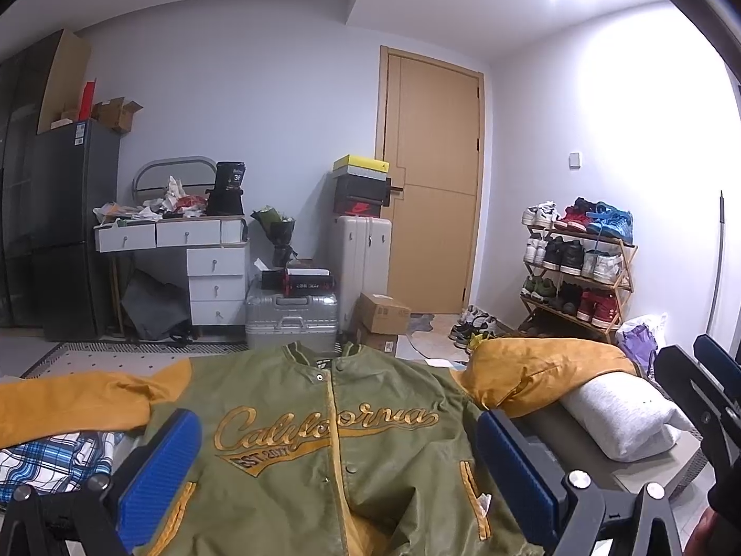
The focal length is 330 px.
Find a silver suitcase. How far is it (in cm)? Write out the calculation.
Location: (278, 319)
Endpoints: (246, 313), (337, 317)
Size in pixels = √((337 − 246)² + (317 − 313)²) = 91 px
Actual size ≈ 44.4 cm
Depth = focal length × actual size ÷ size in pixels = 330 × 44.4 ÷ 91 = 161.0 cm
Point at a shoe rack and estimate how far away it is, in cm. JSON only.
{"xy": [548, 234], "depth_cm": 133.5}
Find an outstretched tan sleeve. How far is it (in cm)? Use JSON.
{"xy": [129, 395], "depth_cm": 37.9}
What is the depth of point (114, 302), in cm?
170.4
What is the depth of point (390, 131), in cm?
198.1
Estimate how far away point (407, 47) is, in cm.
176.5
